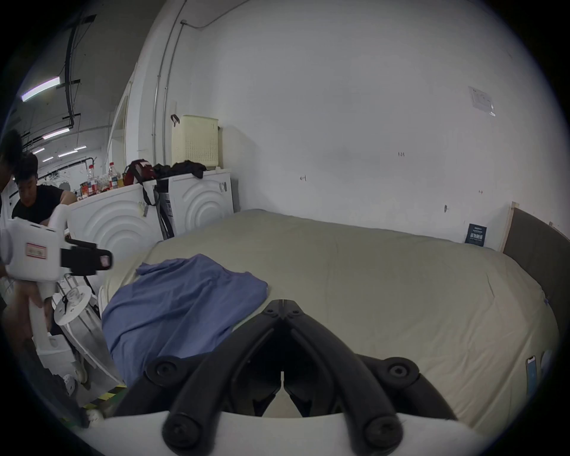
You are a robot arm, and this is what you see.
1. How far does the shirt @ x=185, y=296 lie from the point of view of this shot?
40.6 centimetres
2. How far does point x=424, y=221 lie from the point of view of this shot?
80.5 centimetres
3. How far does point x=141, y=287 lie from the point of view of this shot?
40.6 centimetres
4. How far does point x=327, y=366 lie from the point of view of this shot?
4.8 centimetres
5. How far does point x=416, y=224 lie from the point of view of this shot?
84.0 centimetres
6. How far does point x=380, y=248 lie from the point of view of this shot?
66.1 centimetres
